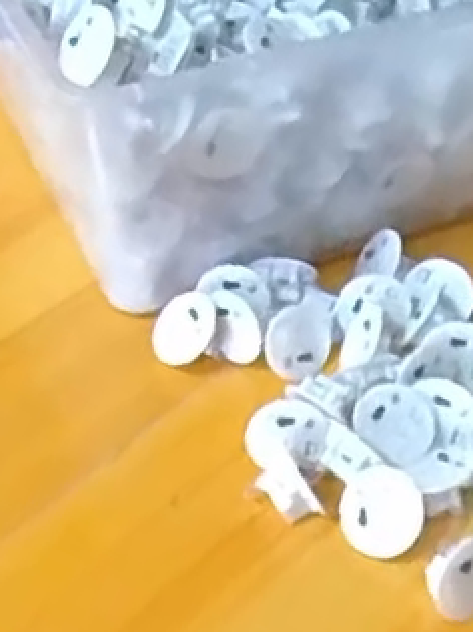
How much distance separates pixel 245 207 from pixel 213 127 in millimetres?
56

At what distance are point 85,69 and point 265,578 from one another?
21.0cm

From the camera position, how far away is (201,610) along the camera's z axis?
43.5 cm

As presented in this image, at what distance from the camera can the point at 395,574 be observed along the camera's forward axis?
449 millimetres

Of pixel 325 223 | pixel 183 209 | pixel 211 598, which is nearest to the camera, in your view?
pixel 211 598

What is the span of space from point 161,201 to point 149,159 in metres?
0.033

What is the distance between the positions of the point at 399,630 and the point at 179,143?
20.4 centimetres

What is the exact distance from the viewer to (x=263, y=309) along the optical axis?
51.5 centimetres

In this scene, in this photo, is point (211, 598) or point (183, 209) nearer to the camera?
point (211, 598)

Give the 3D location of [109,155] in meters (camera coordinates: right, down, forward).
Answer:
(-0.049, -0.062, 0.438)

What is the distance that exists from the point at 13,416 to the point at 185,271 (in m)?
0.100

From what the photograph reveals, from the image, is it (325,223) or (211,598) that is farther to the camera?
(325,223)

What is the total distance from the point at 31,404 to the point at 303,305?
12.8 cm

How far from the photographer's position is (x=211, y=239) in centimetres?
50.9

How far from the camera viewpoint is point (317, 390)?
0.465 metres

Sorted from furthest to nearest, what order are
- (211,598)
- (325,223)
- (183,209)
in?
(325,223) > (183,209) > (211,598)

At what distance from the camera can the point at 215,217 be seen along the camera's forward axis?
1.638ft

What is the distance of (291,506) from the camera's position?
438 millimetres

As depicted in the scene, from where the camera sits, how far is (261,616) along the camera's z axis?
43.7 cm

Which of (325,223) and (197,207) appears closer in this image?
(197,207)

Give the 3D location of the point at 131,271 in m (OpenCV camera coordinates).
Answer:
(-0.046, -0.019, 0.502)

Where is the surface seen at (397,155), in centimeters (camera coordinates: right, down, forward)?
(7.1, -7.1, 51.0)

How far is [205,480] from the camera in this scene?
18.33 inches
